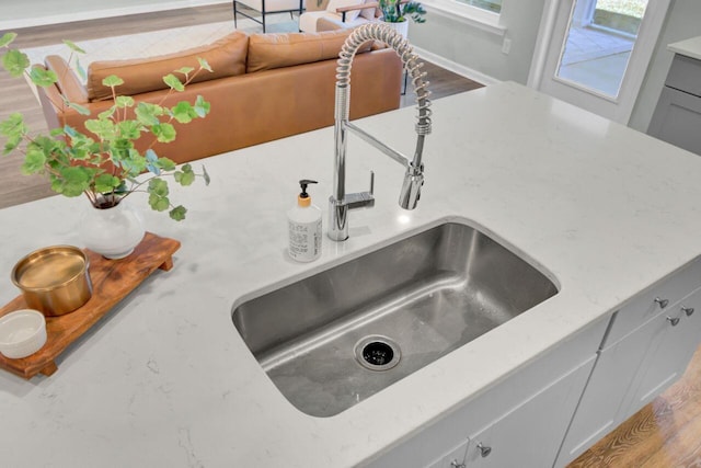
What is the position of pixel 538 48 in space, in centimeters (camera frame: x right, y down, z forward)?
(149, -147, 432)

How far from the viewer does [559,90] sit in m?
4.38

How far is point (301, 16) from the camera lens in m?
5.20

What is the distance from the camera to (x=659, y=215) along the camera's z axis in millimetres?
1425

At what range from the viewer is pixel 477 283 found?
1.48 meters

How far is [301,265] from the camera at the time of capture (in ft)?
4.03

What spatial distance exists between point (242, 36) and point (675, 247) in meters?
2.18

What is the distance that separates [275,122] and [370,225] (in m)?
1.69

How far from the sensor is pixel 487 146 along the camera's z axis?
1737 mm

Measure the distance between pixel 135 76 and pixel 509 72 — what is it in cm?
331

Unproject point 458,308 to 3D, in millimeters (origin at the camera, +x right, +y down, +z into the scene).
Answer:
(289, 200, 1458)

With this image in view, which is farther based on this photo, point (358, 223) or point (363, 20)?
point (363, 20)

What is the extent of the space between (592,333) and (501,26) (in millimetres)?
3934

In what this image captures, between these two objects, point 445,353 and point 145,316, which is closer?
point 145,316

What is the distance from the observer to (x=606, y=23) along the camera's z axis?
394 centimetres

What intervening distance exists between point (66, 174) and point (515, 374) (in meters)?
0.91

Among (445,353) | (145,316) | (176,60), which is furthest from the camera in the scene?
(176,60)

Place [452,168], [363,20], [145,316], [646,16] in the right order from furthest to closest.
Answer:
[363,20]
[646,16]
[452,168]
[145,316]

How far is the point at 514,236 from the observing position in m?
1.33

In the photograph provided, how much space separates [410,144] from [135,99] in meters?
1.38

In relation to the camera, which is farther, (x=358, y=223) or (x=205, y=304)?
(x=358, y=223)

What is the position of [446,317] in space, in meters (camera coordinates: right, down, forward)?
(0.25, 0.22, 1.44)

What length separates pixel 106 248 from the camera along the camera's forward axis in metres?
1.10
